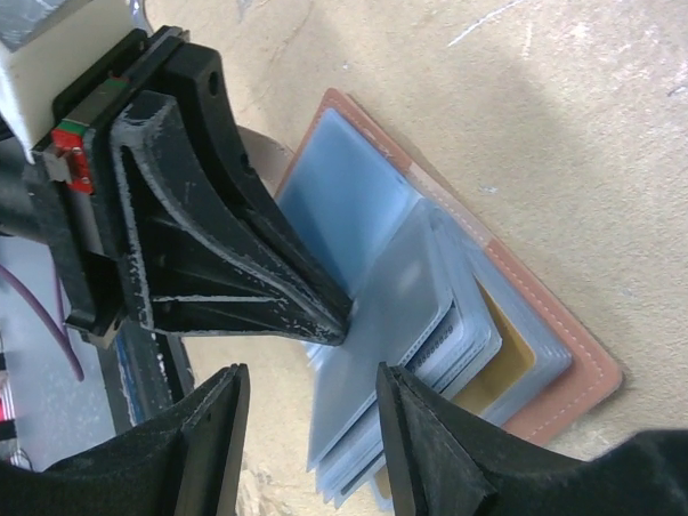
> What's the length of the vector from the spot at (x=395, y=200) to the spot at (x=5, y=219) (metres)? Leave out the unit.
0.138
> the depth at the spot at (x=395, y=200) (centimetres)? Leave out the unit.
19.3
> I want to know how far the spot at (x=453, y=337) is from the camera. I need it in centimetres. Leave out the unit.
13.8
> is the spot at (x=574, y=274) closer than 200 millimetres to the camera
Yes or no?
yes
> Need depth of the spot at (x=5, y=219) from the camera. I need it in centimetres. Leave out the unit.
16.2
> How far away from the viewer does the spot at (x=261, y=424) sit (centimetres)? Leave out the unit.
27.5
